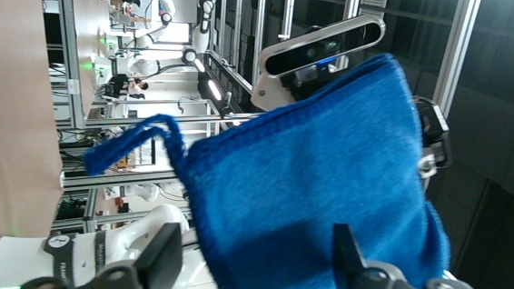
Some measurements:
teleop check: sideways distance from claw to the towel seen at x=321, y=187 (inches)? Use a full sentence. The lateral move that lines the hand up with the towel seen at x=321, y=187 is 1.1 in right.
The towel seen at x=321, y=187 relative to the end effector axis, up/down, as seen from the wrist camera (inches)? Use a full sentence. In the wrist camera image, the vertical offset of the towel seen at x=321, y=187 from the gripper's pointing line is 1.3 in up.
